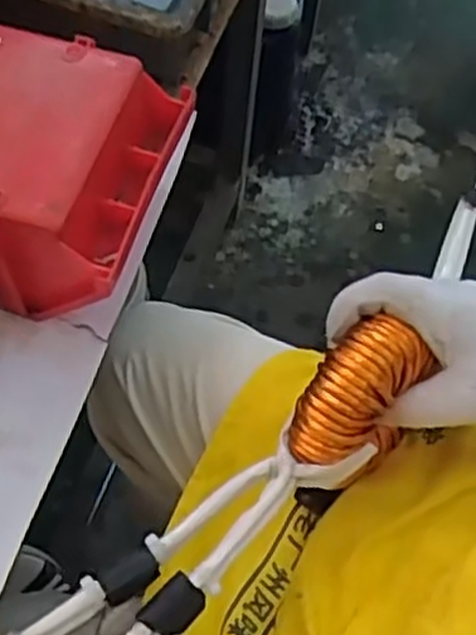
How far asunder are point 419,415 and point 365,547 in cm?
9.1

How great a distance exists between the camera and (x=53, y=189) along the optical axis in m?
0.46

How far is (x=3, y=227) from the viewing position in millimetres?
468

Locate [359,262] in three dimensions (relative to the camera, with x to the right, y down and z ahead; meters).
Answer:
(0.215, -0.098, 1.534)

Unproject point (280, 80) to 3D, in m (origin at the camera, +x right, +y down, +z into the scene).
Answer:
(0.073, -0.424, 1.513)

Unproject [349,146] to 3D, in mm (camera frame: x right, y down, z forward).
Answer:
(213, -331, 1652)

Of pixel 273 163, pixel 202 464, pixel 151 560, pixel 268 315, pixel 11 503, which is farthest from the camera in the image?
pixel 273 163

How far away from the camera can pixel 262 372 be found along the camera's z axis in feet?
1.93

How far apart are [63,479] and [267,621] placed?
2.725 ft

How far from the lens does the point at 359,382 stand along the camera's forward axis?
1.493 feet

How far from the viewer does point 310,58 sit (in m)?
1.80

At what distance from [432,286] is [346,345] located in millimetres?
63

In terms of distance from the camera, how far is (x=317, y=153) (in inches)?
64.62

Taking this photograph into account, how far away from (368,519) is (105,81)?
12.14 inches

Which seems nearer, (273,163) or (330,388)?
(330,388)

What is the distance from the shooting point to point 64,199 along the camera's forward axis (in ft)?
1.51

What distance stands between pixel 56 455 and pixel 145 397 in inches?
4.33

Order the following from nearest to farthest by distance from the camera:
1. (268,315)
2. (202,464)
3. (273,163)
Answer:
(202,464) < (268,315) < (273,163)

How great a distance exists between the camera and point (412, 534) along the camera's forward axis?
506 mm

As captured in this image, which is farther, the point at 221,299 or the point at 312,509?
the point at 221,299

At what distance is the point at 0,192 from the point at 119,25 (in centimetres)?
21.6

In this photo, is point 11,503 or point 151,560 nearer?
point 151,560

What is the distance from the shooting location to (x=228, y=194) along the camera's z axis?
1.46 m
